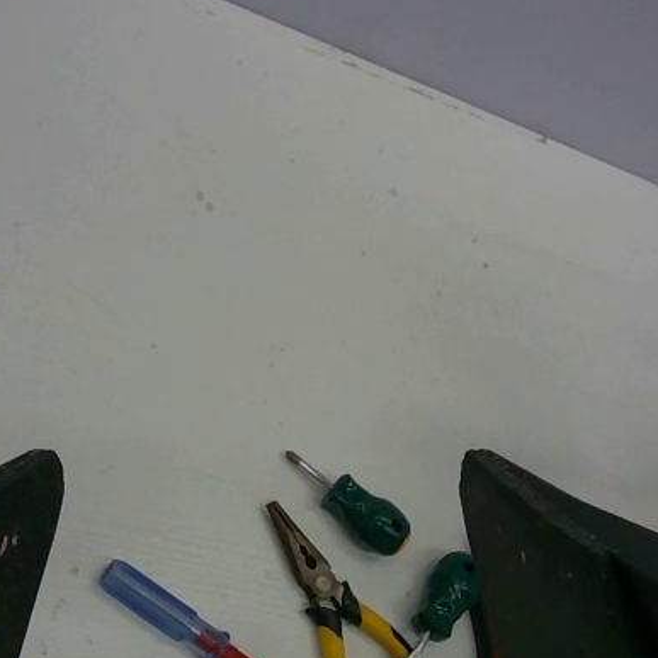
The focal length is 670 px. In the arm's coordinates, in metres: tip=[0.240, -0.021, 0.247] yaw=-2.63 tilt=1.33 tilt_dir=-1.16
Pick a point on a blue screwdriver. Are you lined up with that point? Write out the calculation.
Blue screwdriver: at (182, 614)
Spot straight below the gripper: (108, 596)
Error right in the picture: about 0.041 m
Error up in the picture: about -0.008 m
Picture right, in the arm's axes = (cos(yaw), sin(yaw)) = (cos(-2.63), sin(-2.63)) = (-0.872, -0.490)
Picture up, in the arm's axes = (-sin(yaw), cos(yaw)) = (0.490, -0.872)
Move = error right * picture right + error up * picture up = 0.041 * (-0.872, -0.490) + (-0.008) * (0.490, -0.872) = (-0.040, -0.013) m
New position = tip + move = (0.240, -0.021) + (-0.040, -0.013) = (0.200, -0.034) m
Length of the move = sqrt((-0.040)^2 + (-0.013)^2) = 0.042 m
Lined up (within 0.02 m)? 0.042 >= 0.02, so no
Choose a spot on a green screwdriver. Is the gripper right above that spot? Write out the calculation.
Green screwdriver: at (357, 509)
Spot straight below the gripper: (108, 596)
Error right in the picture: about 0.149 m
Error up in the picture: about 0.059 m
Picture right, in the arm's axes = (cos(yaw), sin(yaw)) = (cos(-2.63), sin(-2.63)) = (-0.872, -0.490)
Picture up, in the arm's axes = (-sin(yaw), cos(yaw)) = (0.490, -0.872)
Move = error right * picture right + error up * picture up = 0.149 * (-0.872, -0.490) + 0.059 * (0.490, -0.872) = (-0.101, -0.124) m
New position = tip + move = (0.240, -0.021) + (-0.101, -0.124) = (0.139, -0.145) m
Length of the move = sqrt((-0.101)^2 + (-0.124)^2) = 0.160 m
Lined up (within 0.02 m)? 0.160 >= 0.02, so no
